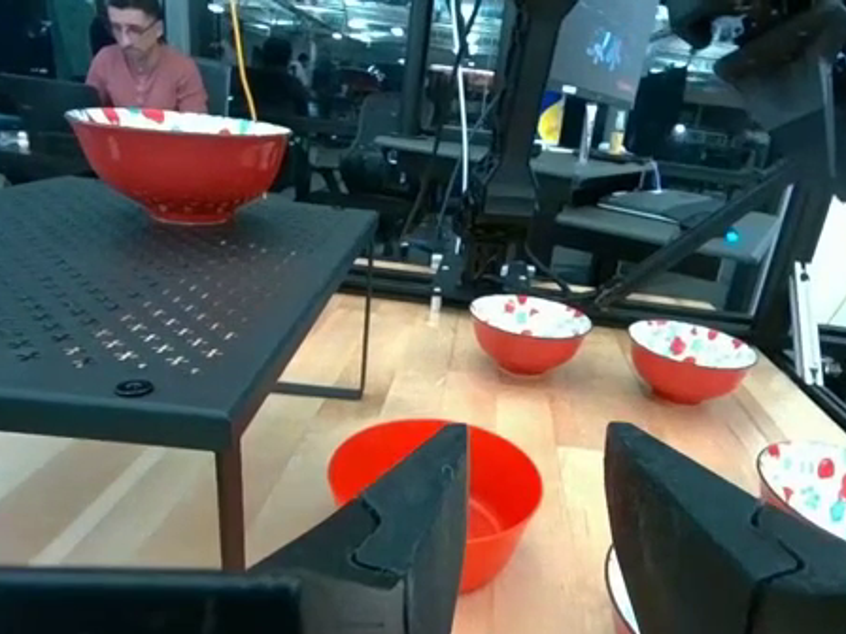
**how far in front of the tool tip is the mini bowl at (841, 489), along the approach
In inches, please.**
Roughly 8.5 inches

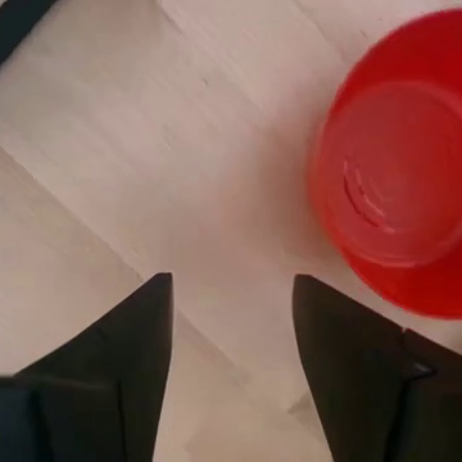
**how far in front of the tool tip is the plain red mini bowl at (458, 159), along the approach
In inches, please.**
Roughly 4.7 inches

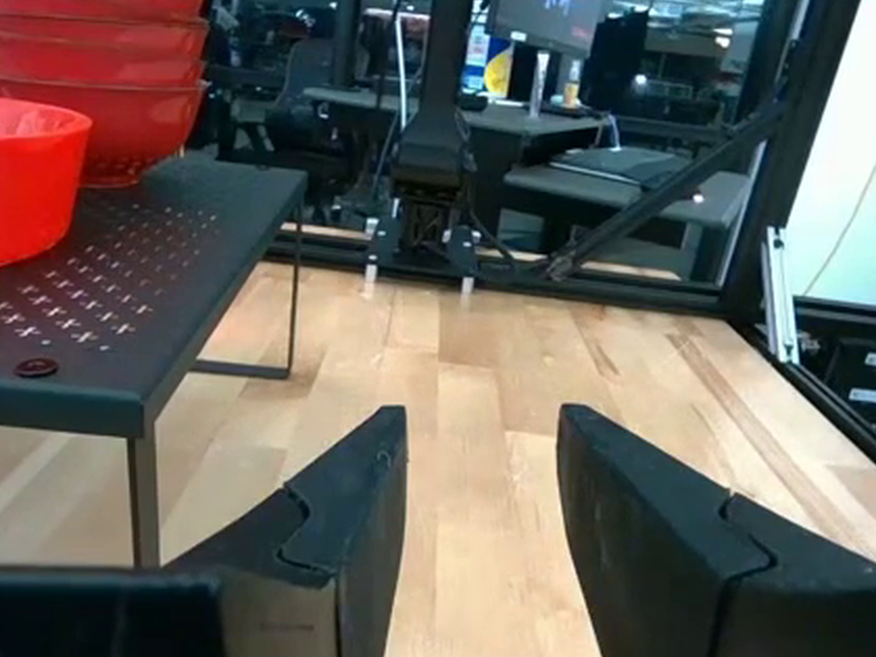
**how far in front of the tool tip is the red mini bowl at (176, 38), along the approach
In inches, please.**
Roughly 10.4 inches

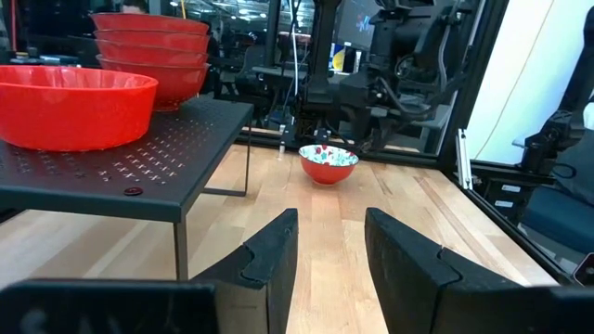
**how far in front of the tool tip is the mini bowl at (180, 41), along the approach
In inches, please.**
Roughly 10.3 inches

